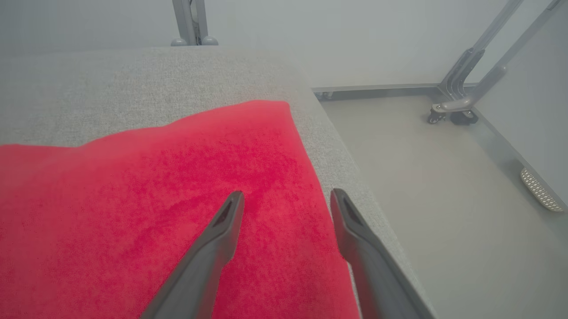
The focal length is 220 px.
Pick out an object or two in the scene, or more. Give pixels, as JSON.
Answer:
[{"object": "desk", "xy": [133, 79]}, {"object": "garment", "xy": [155, 199]}]

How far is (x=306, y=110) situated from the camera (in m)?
0.244
